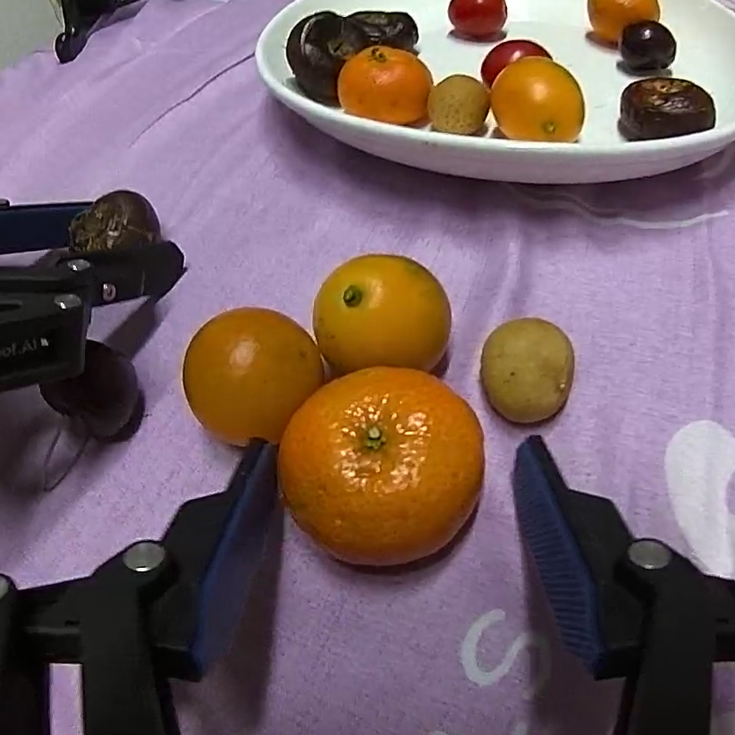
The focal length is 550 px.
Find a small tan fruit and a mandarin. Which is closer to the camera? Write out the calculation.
Small tan fruit: at (527, 361), depth: about 12.9 cm
Mandarin: at (383, 454), depth: about 10.5 cm
Compare the depths: 10.5 < 12.9
Answer: mandarin
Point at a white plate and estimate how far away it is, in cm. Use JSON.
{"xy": [725, 54], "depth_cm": 22.7}
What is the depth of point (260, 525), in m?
0.103
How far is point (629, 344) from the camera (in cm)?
15.0
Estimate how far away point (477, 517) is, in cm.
12.4
